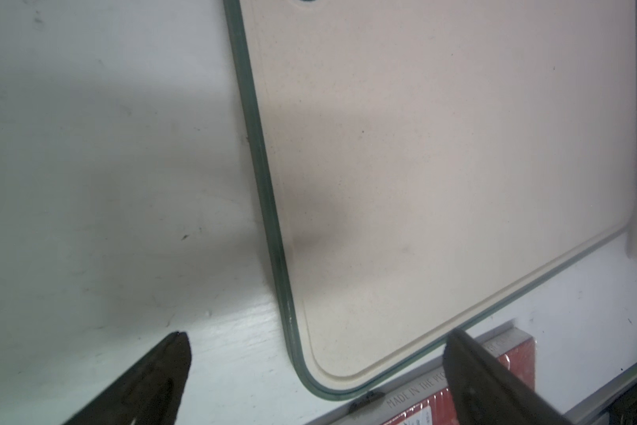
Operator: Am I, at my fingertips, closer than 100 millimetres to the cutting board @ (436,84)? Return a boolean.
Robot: False
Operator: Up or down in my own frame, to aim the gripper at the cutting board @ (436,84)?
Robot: Up
